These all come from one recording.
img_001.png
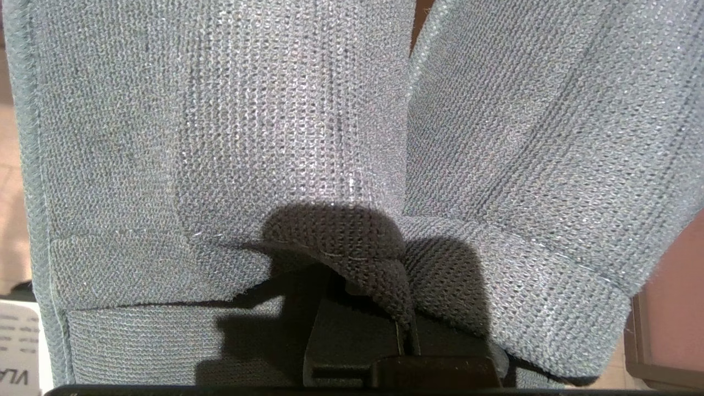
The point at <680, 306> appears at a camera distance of 58.3 centimeters.
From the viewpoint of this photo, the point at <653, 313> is 62.4 centimeters away.
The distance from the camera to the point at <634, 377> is 62.3 centimeters.
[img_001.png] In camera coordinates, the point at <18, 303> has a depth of 36.2 centimeters.
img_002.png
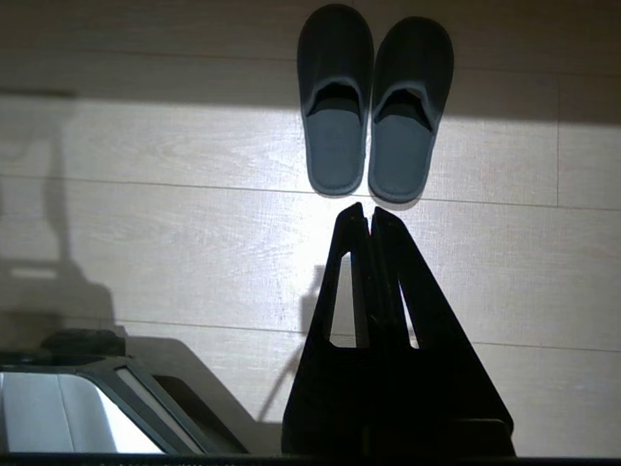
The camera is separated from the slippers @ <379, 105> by 56.0 centimeters.
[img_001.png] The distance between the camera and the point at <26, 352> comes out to 35.1 centimeters.
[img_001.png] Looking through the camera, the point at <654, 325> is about 61.7 centimeters away.
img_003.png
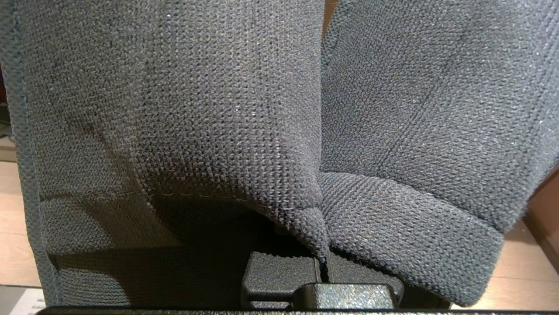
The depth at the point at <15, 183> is 88.0 centimeters.
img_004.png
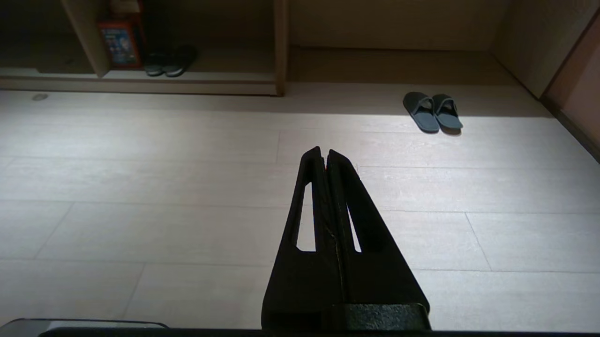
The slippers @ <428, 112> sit 129.4 centimeters from the camera.
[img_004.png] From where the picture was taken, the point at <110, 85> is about 136.1 centimeters away.
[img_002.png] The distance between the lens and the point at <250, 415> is 58.0 centimeters.
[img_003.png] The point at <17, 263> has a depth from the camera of 71.0 centimeters.
